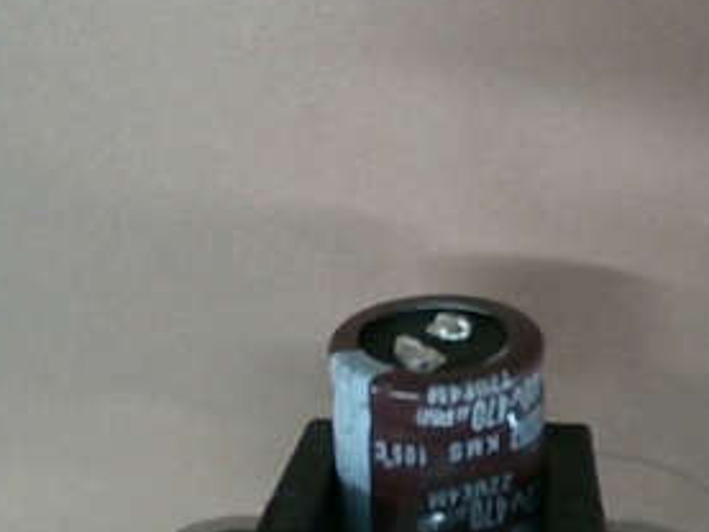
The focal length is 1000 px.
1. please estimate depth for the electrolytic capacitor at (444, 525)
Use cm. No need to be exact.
14
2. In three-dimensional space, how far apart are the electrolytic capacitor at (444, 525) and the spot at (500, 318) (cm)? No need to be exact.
3
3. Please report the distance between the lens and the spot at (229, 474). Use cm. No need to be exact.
21
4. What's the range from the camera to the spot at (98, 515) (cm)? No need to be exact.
22
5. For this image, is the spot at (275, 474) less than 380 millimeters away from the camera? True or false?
true
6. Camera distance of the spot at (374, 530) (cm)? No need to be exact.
14
